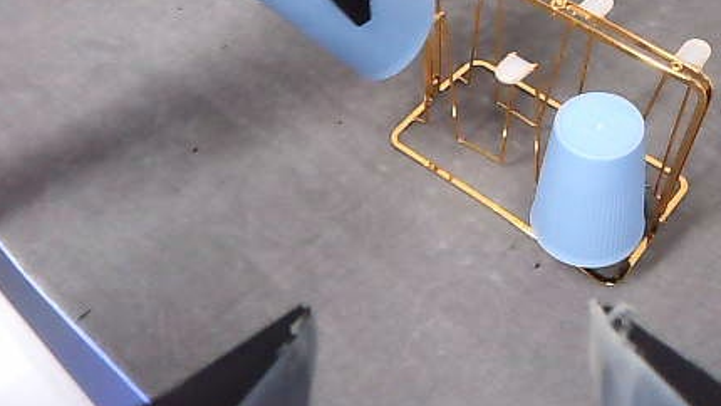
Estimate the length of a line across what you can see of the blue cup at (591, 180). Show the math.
True size ≈ 6.8 cm
Opposite edges: (539, 180), (644, 180)
Size in the image = 644 - 539 = 105 px
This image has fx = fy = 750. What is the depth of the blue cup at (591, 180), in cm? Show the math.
Distance from the camera = focal length × true size / size in the image = 750 × 6.8 / 105 = 48.6 cm
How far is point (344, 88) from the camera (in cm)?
67.1
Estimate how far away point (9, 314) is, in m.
0.536
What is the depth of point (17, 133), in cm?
62.8
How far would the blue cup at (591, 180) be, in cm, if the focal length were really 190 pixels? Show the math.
Distance from the camera = focal length × true size / size in the image = 190 × 6.8 / 105 = 12.3 cm
